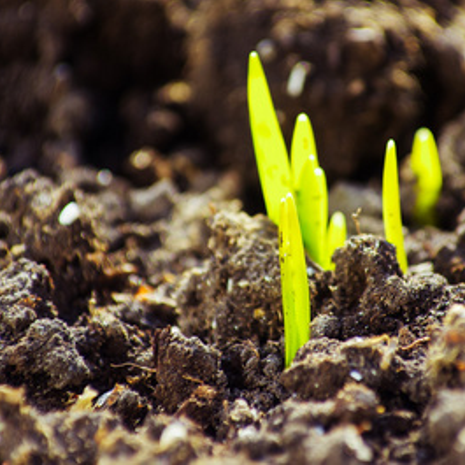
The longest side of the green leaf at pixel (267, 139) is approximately 1.6 in.
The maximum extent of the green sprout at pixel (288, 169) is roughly 2.1 in.
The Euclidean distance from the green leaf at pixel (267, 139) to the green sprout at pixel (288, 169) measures 0.4 in.
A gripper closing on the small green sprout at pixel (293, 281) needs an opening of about 0.2 in.
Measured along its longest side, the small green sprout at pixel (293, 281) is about 1.5 in.
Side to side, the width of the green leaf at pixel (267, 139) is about 0.3 in.
